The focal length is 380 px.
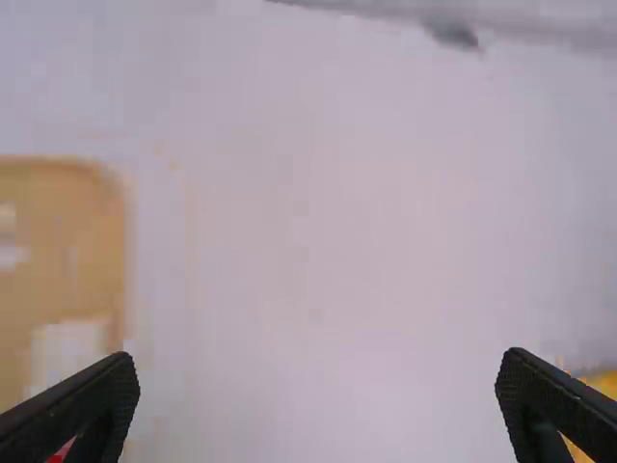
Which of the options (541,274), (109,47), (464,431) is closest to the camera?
(464,431)

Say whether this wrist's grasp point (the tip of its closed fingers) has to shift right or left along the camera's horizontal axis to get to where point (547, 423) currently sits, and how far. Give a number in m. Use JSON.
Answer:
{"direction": "right", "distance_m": 0.049}

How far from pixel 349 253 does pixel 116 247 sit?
16.0 centimetres

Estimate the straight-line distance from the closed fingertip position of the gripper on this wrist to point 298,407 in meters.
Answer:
0.160

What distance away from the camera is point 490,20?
1.523 ft

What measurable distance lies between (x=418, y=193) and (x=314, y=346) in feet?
0.535

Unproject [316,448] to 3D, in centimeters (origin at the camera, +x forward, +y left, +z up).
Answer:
(23.1, 0.0, -13.1)

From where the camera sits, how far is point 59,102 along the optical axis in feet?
0.873

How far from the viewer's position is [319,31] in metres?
0.373

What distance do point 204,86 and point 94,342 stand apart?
211 millimetres

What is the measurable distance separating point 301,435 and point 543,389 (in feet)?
0.618

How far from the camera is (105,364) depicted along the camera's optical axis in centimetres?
8.3

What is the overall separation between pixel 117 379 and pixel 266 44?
333mm

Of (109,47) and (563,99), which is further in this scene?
(563,99)

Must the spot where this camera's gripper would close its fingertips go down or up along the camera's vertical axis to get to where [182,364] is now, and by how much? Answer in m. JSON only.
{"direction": "down", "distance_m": 0.044}

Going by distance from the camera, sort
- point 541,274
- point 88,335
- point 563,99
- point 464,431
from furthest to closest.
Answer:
point 563,99 → point 541,274 → point 464,431 → point 88,335

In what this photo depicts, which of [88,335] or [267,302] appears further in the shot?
[267,302]

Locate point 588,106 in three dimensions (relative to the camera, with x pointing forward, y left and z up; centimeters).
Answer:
(46.1, -33.6, 15.9)

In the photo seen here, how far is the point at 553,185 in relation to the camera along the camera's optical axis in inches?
15.21

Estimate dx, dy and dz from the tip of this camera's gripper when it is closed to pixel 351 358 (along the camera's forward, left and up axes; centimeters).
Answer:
(16.3, -2.3, -5.0)

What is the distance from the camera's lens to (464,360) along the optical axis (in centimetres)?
28.2

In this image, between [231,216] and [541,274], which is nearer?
[231,216]

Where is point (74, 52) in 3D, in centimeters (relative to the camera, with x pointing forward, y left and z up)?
(28.5, 18.5, 14.0)

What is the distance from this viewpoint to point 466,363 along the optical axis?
0.924ft

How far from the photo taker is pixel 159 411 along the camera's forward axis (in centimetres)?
21.4

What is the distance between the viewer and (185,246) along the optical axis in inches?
10.00

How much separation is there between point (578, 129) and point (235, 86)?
39.4 centimetres
